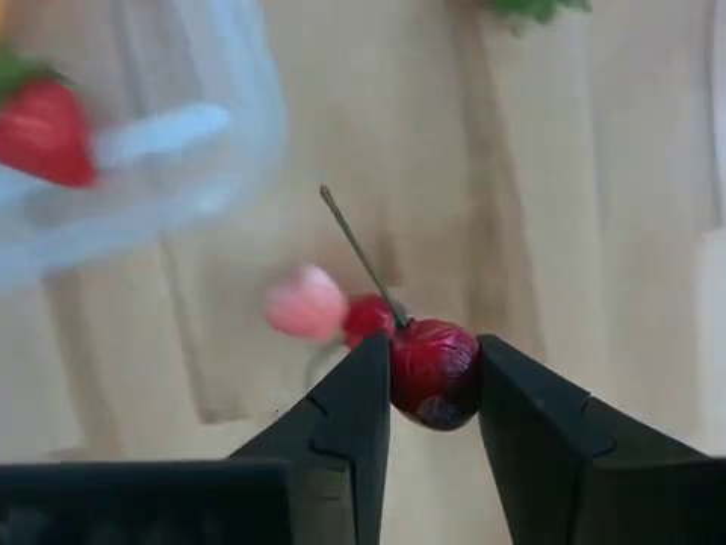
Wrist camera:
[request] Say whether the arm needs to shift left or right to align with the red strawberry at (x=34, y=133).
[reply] Left.
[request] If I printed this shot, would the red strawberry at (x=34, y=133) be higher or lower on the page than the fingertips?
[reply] Higher.
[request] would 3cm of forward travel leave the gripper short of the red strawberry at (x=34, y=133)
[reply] Yes.
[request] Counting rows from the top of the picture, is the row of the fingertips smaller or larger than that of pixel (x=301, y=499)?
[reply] Smaller.
